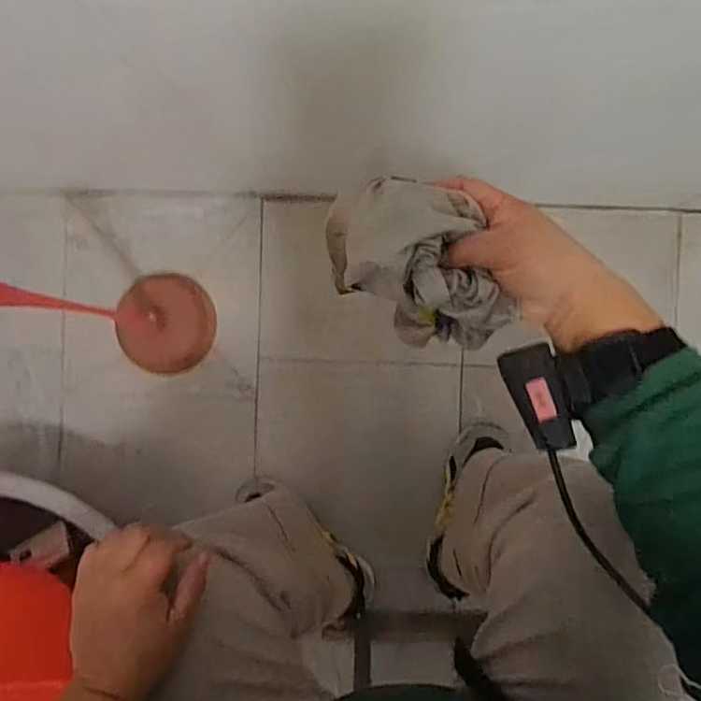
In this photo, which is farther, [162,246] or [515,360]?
[162,246]

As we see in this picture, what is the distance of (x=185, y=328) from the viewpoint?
81.2cm

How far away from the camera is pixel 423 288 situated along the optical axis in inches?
15.32

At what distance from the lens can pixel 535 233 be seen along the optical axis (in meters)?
0.373

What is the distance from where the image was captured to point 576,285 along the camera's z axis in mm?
371

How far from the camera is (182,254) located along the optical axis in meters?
0.859

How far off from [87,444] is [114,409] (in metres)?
0.065

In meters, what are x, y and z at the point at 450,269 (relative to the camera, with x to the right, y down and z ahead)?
(0.066, -0.054, 0.389)

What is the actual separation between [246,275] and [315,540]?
0.385 m

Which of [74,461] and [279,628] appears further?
[74,461]

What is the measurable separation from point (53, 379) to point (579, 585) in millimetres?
745

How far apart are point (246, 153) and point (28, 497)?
53.8 centimetres

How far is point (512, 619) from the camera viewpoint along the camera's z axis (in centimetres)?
46.5

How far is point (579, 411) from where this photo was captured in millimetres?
374

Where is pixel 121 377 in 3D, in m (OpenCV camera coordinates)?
(-0.335, 0.039, 0.855)

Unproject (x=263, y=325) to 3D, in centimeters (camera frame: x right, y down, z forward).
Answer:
(-12.8, -3.6, 85.8)

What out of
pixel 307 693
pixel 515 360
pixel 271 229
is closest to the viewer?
pixel 515 360

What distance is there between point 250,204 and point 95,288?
0.873ft

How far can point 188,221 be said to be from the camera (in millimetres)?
855

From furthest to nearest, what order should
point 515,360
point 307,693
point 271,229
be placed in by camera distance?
point 271,229
point 307,693
point 515,360

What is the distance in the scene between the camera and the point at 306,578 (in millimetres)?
665

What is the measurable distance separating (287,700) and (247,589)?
0.310 feet

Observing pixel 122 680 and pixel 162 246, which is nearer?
pixel 122 680
